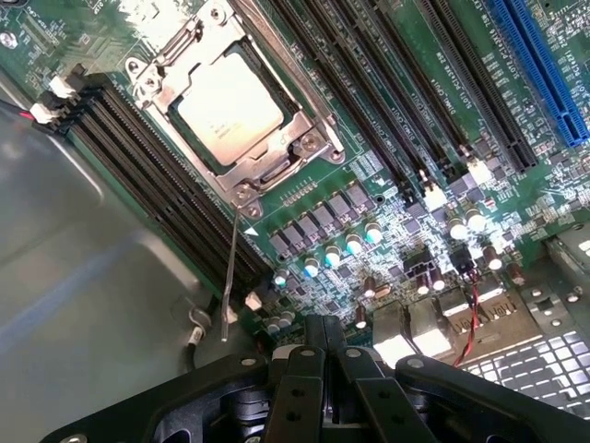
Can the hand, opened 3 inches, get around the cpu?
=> yep
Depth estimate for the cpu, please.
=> 6.8 inches
